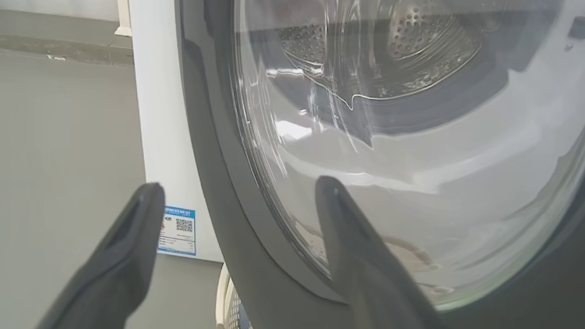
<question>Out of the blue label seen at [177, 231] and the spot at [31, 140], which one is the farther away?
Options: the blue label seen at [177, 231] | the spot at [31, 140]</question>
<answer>the spot at [31, 140]</answer>
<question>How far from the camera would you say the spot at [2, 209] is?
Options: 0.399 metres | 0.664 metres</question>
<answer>0.664 metres</answer>
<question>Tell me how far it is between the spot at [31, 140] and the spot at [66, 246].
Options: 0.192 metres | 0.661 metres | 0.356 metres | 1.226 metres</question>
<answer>0.356 metres</answer>
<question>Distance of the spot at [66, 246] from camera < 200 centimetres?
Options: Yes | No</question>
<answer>Yes</answer>
